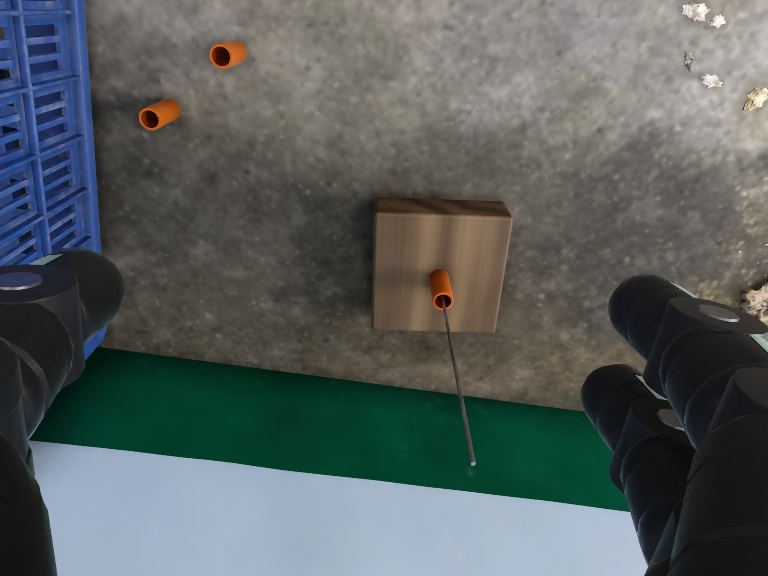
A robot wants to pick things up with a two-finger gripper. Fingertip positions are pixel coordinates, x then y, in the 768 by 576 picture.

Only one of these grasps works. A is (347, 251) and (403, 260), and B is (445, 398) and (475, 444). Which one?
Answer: B

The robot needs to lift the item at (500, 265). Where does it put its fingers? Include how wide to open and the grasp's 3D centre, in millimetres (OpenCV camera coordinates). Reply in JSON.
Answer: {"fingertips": [[441, 418], [487, 420]], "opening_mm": 25, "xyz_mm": [44, 71, 282]}

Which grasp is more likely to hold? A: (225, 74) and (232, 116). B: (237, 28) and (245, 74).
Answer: B

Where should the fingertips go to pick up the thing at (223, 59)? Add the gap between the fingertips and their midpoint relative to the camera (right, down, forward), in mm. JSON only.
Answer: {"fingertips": [[223, 24], [243, 79]], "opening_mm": 38, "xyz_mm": [-110, -172, 378]}

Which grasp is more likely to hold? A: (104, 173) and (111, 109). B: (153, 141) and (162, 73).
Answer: B

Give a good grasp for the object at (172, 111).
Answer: [[151, 86], [180, 134]]

